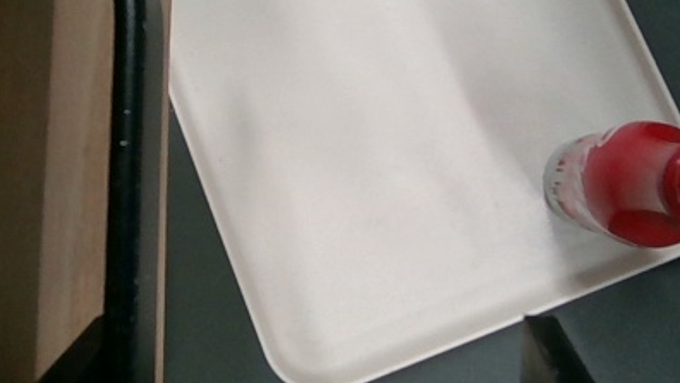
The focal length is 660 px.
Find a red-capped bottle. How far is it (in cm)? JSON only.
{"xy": [663, 186], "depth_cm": 21.7}
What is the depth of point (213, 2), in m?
0.414
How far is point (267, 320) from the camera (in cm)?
38.9
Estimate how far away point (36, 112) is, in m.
0.155
